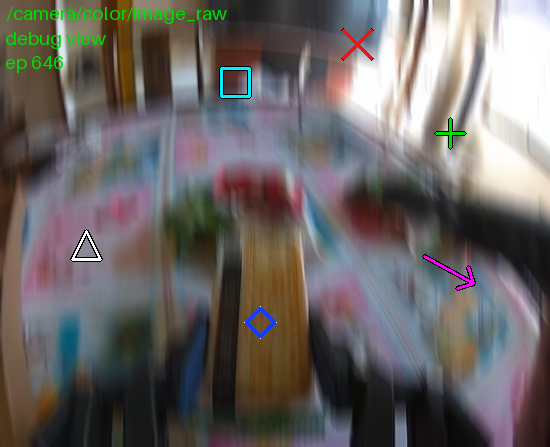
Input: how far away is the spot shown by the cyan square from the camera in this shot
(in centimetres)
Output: 137.9
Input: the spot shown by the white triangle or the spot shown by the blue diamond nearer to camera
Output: spot shown by the blue diamond
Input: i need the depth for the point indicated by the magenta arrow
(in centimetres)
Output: 18.9
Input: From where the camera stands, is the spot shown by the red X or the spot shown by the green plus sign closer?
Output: spot shown by the red X
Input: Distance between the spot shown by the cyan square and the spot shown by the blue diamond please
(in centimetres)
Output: 159.2
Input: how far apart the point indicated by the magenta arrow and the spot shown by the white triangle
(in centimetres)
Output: 36.1
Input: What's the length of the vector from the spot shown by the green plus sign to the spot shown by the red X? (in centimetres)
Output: 148.3
